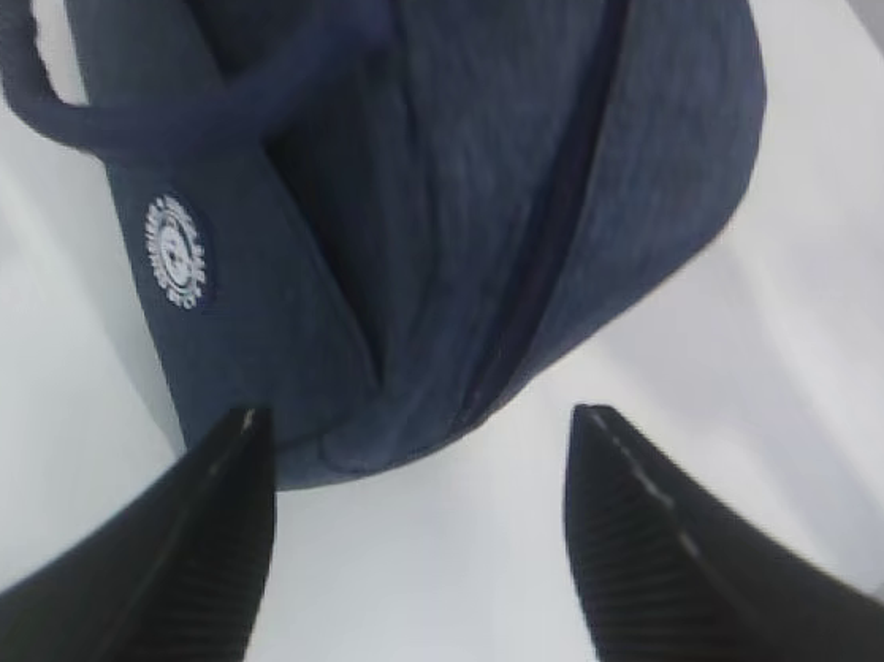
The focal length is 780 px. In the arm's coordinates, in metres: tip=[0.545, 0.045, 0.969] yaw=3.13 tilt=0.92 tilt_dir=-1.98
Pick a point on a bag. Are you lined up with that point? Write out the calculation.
Bag: at (409, 140)
Where the gripper would land if it went straight down: (157, 563)
Offset right in the image ≈ -0.001 m
Offset up in the image ≈ 0.063 m
Image right, in the arm's axes = (cos(yaw), sin(yaw)) = (cos(3.13), sin(3.13)) = (-1.000, 0.012)
Image up, in the arm's axes = (-sin(yaw), cos(yaw)) = (-0.012, -1.000)
Move = offset right × image right + offset up × image up = -0.001 × (-1.000, 0.012) + 0.063 × (-0.012, -1.000) = (0.000, -0.063) m
Target = tip + move = (0.545, 0.045) + (0.000, -0.063) = (0.545, -0.018) m
Distance to move = √(0.000² + (-0.063)²) = 0.063 m
Lined up (within 0.02 m)? 0.063 ≥ 0.02, so no
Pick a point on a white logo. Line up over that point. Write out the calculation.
White logo: at (176, 251)
Where the gripper would land if it went straight down: (157, 563)
Offset right in the image ≈ -0.022 m, ignoring height (the point only appears right of the landing spot because of the viewpoint)
Offset up in the image ≈ 0.087 m
Image right, in the arm's axes = (cos(yaw), sin(yaw)) = (cos(3.13), sin(3.13)) = (-1.000, 0.012)
Image up, in the arm's axes = (-sin(yaw), cos(yaw)) = (-0.012, -1.000)
Move = offset right × image right + offset up × image up = -0.022 × (-1.000, 0.012) + 0.087 × (-0.012, -1.000) = (0.021, -0.087) m
Target = tip + move = (0.545, 0.045) + (0.021, -0.087) = (0.566, -0.042) m
Distance to move = √(0.021² + (-0.087)²) = 0.089 m
Lined up before the move (within 0.02 m)? 0.089 ≥ 0.02, so no
